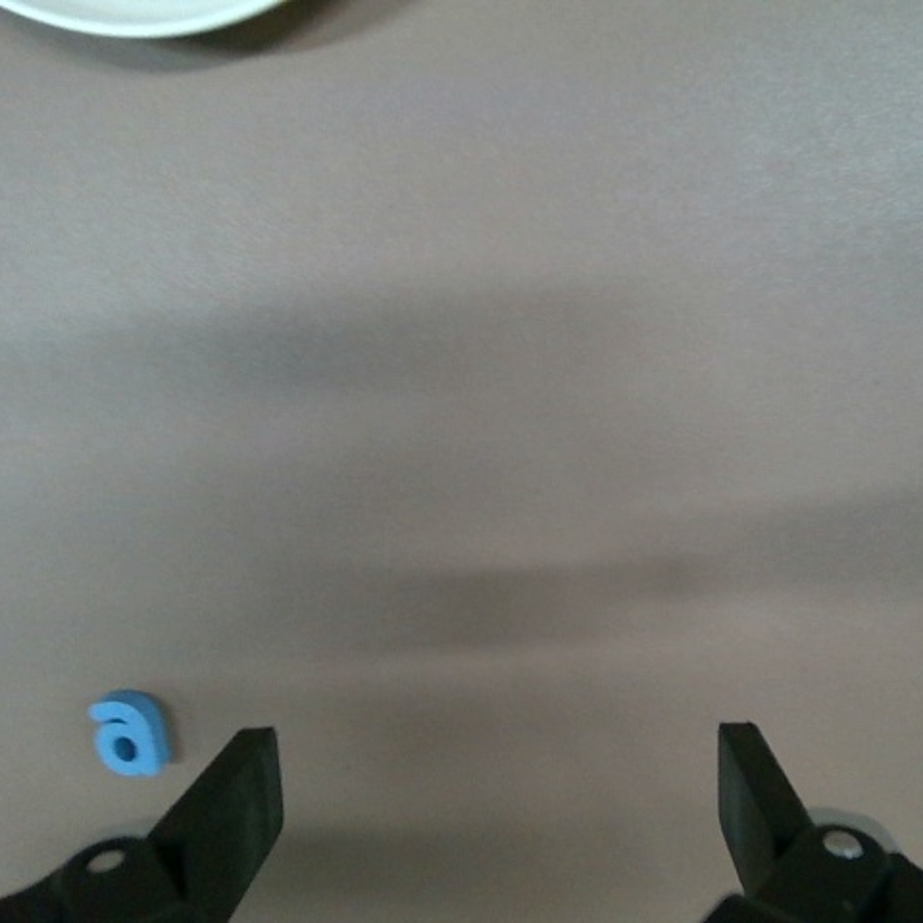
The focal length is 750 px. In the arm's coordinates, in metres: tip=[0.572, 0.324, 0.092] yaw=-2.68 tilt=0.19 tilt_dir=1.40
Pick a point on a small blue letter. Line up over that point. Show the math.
Small blue letter: at (133, 745)
Spot straight below the gripper: (547, 564)
Error right in the image ≈ -0.166 m
Error up in the image ≈ -0.082 m
Image right, in the arm's axes = (cos(yaw), sin(yaw)) = (cos(-2.68), sin(-2.68)) = (-0.895, -0.445)
Image up, in the arm's axes = (-sin(yaw), cos(yaw)) = (0.445, -0.895)
Move = error right × image right + error up × image up = -0.166 × (-0.895, -0.445) + (-0.082) × (0.445, -0.895) = (0.112, 0.147) m
New position = tip + move = (0.572, 0.324) + (0.112, 0.147) = (0.684, 0.471) m
Distance to move = √(0.112² + 0.147²) = 0.185 m
Already lined up (within 0.02 m)? 0.185 ≥ 0.02, so no
